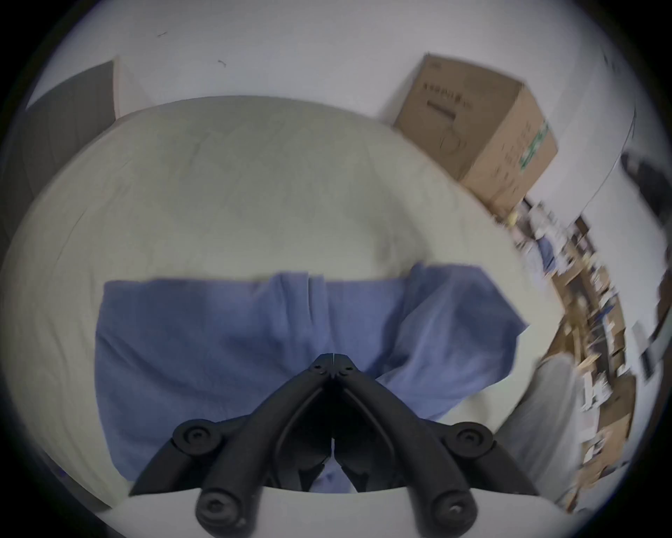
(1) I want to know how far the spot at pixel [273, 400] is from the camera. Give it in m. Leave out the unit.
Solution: 0.063
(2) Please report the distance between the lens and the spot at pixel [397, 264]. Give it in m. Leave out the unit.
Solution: 0.236
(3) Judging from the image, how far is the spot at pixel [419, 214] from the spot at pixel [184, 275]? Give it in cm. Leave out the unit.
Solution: 35.4
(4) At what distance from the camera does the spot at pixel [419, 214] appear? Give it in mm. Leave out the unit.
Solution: 328
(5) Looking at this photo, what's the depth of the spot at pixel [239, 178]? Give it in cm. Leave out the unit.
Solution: 23.5
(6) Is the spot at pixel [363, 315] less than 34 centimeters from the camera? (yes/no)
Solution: Yes.
